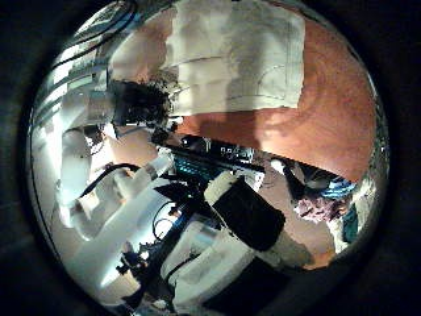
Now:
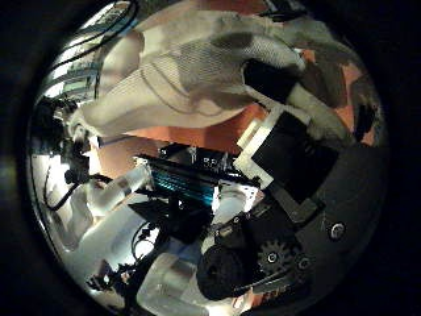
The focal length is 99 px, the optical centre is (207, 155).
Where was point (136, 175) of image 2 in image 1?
[160, 162]
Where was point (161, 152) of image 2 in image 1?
[182, 141]
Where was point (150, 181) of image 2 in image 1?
[172, 166]
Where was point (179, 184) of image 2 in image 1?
[199, 169]
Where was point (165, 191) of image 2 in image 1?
[185, 175]
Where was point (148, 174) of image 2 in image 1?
[170, 161]
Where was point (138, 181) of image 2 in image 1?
[163, 167]
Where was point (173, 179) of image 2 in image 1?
[193, 165]
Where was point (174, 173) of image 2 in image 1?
[194, 159]
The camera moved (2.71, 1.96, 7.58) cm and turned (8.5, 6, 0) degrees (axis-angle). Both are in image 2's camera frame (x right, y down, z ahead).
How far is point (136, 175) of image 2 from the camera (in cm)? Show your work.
Same point in image 1: (160, 162)
Lens distortion: too large to triangulate
Depth by eye ≈ 39.1 cm
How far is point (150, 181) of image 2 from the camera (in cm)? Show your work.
Same point in image 1: (172, 166)
Lens distortion: too large to triangulate
Depth by eye ≈ 46.0 cm
